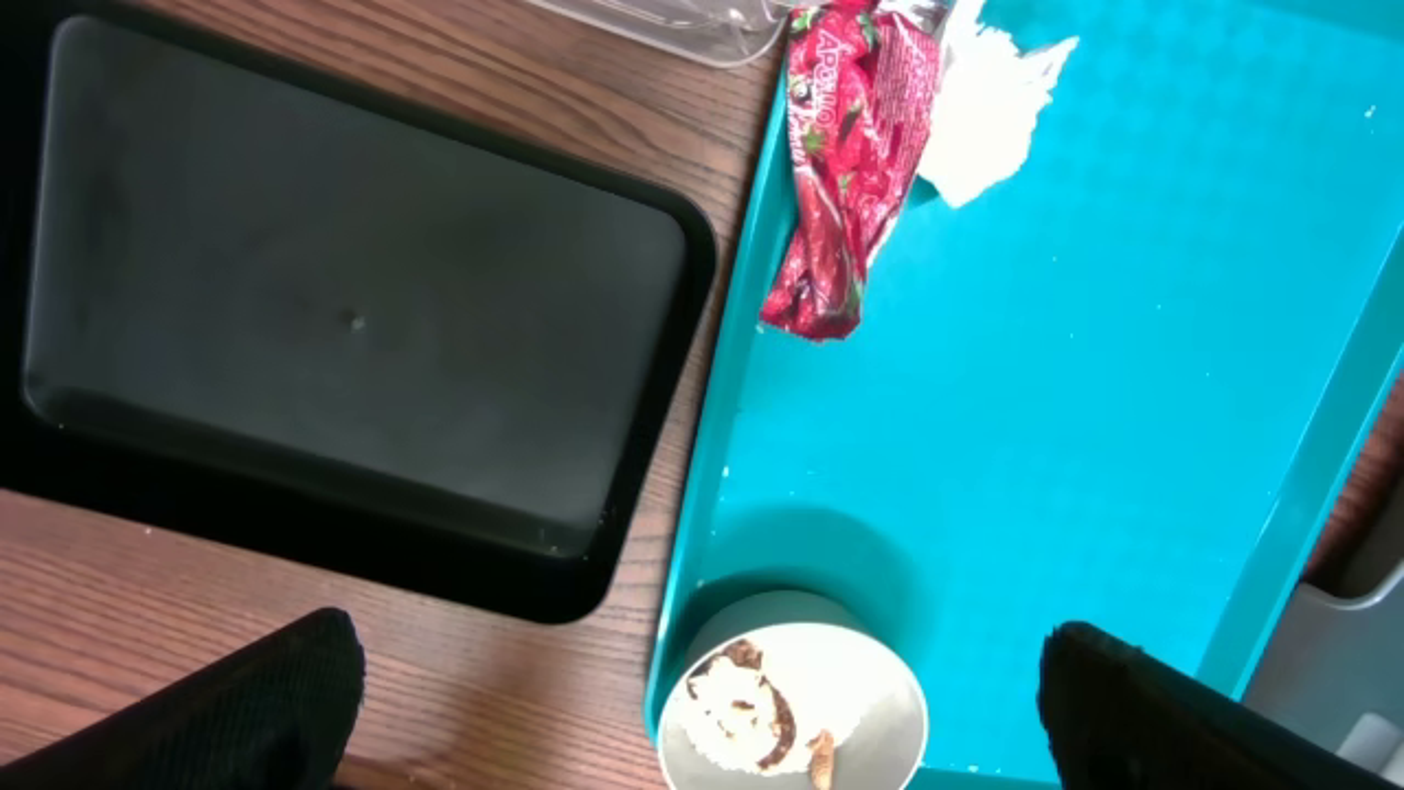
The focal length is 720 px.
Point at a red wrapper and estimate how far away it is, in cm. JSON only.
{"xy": [865, 55], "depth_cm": 25.3}
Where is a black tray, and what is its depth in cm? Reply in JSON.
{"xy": [354, 306], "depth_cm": 29.7}
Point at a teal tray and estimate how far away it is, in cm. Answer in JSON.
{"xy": [1056, 453], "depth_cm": 33.5}
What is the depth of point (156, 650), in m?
0.34
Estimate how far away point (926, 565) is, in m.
0.35
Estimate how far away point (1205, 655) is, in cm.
37.4
